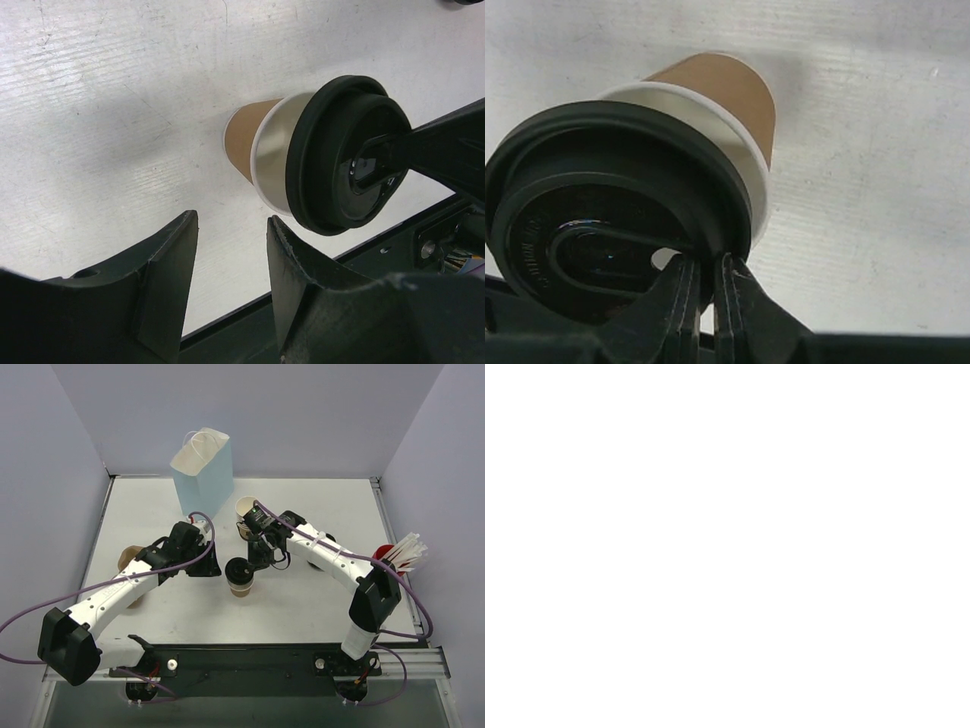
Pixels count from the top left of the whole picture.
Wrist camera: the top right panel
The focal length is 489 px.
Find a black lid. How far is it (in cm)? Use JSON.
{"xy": [607, 217], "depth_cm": 14.1}
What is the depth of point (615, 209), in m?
0.140
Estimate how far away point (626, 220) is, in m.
0.141
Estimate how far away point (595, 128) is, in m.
0.139
